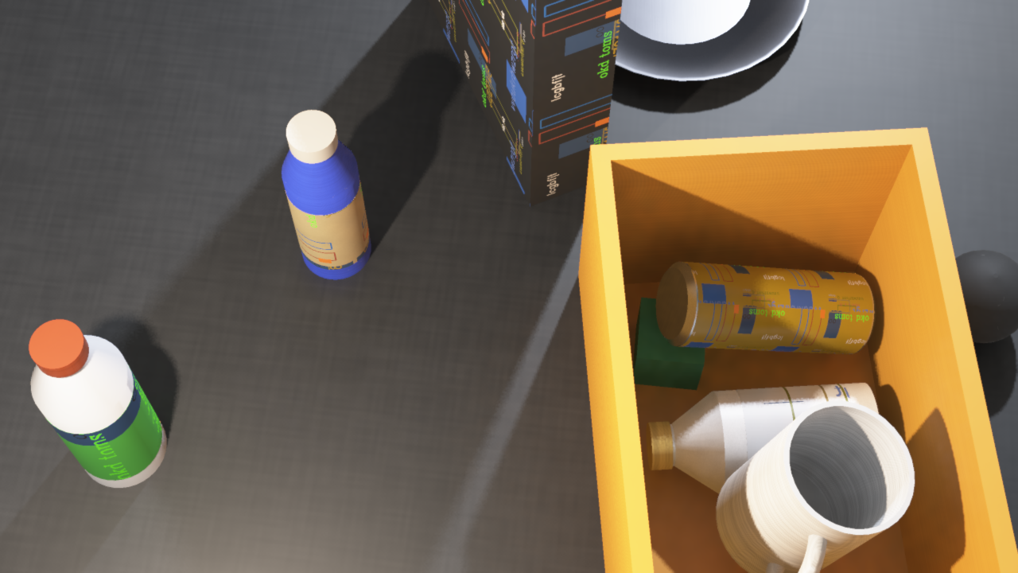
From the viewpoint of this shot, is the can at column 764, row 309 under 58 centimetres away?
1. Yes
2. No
2.
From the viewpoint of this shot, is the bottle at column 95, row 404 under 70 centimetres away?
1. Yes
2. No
2.
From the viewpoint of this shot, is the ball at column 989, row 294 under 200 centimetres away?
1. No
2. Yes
2.
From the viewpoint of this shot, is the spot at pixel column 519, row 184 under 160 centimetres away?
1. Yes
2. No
1.
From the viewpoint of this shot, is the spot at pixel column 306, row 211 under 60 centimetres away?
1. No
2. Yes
1.
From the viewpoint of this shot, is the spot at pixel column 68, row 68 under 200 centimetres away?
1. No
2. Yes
2.
